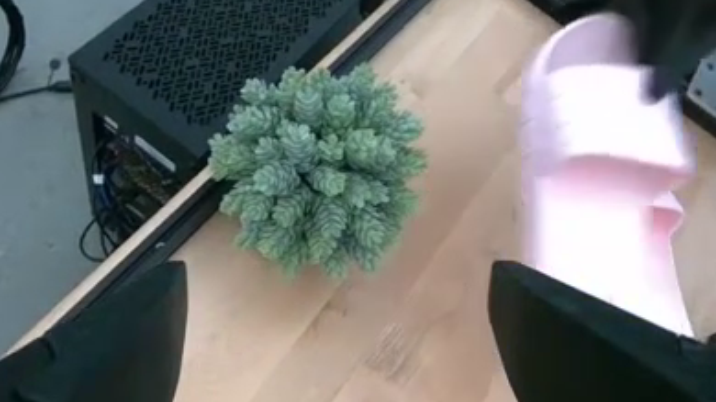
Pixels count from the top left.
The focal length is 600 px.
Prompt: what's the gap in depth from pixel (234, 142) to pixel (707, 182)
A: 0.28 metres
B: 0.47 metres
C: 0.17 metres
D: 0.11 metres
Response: A

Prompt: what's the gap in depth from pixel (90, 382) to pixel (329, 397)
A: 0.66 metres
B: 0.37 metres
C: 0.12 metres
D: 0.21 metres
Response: B

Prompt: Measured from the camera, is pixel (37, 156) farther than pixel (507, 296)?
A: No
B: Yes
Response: B

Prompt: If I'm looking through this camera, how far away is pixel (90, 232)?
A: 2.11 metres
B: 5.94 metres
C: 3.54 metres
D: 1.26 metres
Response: D

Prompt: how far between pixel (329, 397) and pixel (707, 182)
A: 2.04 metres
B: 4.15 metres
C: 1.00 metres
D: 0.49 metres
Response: D

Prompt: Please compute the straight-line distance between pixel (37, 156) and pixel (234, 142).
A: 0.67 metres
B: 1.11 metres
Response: B

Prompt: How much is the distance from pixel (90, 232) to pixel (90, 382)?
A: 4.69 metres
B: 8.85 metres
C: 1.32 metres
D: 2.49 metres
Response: C

